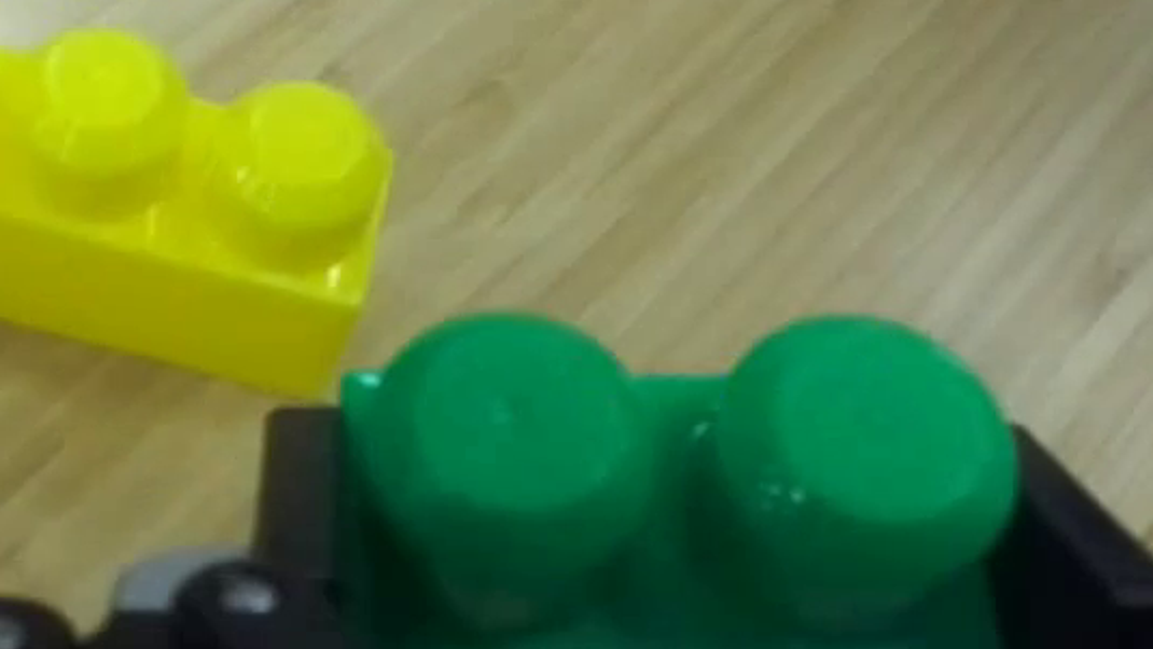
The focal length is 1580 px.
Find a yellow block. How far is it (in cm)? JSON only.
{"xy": [16, 182], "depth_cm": 24.6}
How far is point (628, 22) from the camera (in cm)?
33.7
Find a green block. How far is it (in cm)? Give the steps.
Pixel: (647, 544)
Opposite edges: (339, 502), (1005, 525)
Span in pixels = sqrt((1005 - 339)^2 + (525 - 502)^2) = 666 px
Actual span ≈ 5.8 cm
Depth = focal length * actual span / span in pixels = 1580 * 5.8 / 666 = 13.8 cm
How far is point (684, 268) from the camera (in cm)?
31.0
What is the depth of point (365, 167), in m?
0.24
